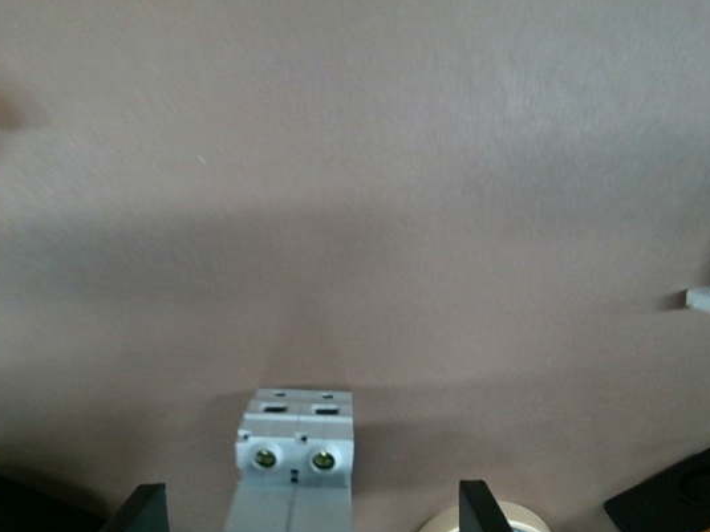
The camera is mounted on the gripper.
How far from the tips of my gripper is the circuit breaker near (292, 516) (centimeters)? 1.9
